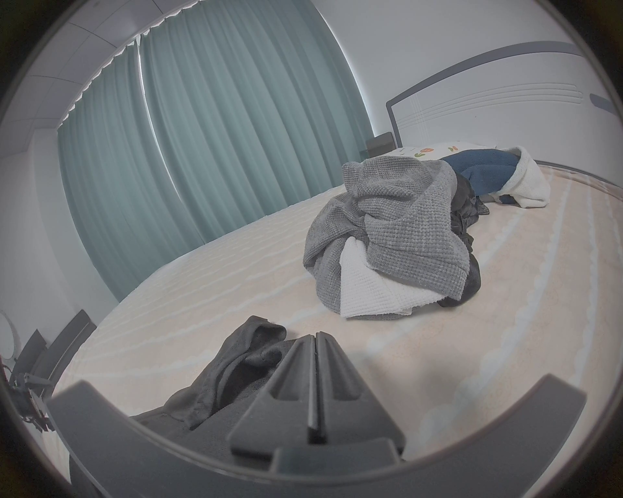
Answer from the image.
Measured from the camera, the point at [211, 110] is 36 inches away.
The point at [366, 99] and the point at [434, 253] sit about 62 inches from each other.
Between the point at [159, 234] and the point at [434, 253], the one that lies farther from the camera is the point at [159, 234].
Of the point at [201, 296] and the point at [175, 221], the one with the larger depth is the point at [175, 221].
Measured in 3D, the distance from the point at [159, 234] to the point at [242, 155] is 40 inches.
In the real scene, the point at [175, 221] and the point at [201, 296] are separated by 51 inches, point to point.
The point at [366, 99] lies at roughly 41 inches from the camera.
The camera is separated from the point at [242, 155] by 44 inches.
